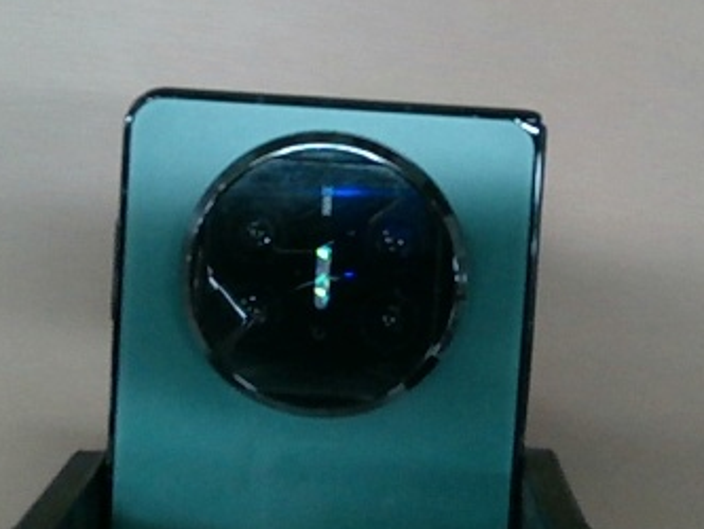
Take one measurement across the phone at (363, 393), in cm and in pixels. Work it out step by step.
True size ≈ 6.8 cm
Edge pixels: (112, 378), (526, 403)
Apparent size = sqrt((526 - 112)^2 + (403 - 378)^2) = 415 px
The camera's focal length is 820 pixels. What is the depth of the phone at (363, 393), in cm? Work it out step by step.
Distance = focal length * true size / apparent size = 820 * 6.8 / 415 = 13.4 cm
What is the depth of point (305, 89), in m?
0.216
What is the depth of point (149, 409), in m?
0.134
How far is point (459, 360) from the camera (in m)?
0.134
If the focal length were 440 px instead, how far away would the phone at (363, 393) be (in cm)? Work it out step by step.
Distance = focal length * true size / apparent size = 440 * 6.8 / 415 = 7.2 cm
